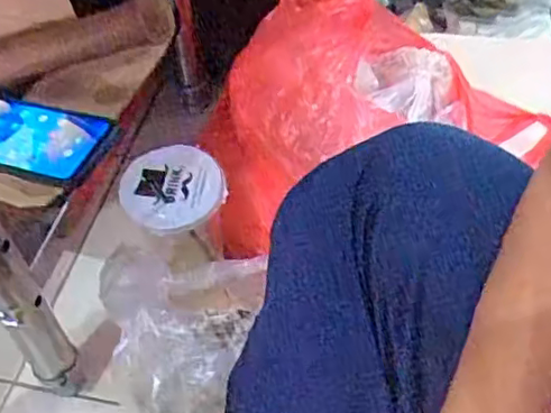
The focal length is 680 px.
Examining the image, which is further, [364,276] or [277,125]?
[277,125]

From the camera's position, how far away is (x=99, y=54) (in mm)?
646

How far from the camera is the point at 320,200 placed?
46.0 cm

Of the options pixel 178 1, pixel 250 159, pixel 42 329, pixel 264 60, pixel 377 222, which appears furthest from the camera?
pixel 178 1

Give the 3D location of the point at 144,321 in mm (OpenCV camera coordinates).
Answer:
(-105, 92, 539)

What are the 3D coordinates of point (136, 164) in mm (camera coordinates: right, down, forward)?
(-121, -37, 584)

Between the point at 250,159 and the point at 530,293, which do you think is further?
the point at 250,159

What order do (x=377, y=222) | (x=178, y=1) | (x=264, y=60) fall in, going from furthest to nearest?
(x=178, y=1) → (x=264, y=60) → (x=377, y=222)

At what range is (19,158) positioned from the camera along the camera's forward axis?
58.6 centimetres

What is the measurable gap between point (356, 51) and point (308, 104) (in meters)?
0.073

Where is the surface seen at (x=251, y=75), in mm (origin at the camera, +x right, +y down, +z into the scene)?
(-21, -117, 602)

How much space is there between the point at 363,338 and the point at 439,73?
13.38 inches

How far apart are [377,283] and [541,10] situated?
231.1 centimetres

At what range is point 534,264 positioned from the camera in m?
0.344

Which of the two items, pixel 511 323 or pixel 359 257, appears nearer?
pixel 511 323

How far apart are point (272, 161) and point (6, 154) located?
237 mm

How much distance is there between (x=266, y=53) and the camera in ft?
1.911

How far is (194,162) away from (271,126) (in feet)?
0.258

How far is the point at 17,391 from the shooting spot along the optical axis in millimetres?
627

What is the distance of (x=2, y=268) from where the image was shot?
471mm

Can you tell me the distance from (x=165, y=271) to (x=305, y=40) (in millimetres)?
239

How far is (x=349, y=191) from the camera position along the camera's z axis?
455mm

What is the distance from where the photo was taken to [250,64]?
1.965ft
